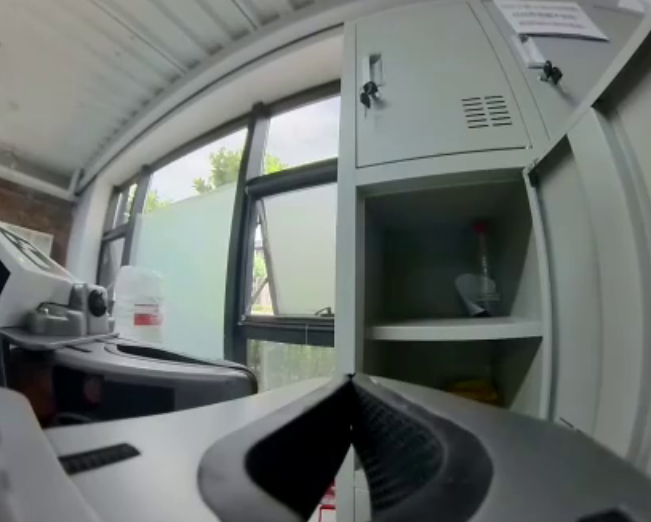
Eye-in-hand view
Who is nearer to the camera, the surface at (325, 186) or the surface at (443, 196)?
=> the surface at (443, 196)
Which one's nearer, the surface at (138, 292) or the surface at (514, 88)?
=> the surface at (514, 88)
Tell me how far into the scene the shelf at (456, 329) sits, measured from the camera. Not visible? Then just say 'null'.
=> 294 millimeters
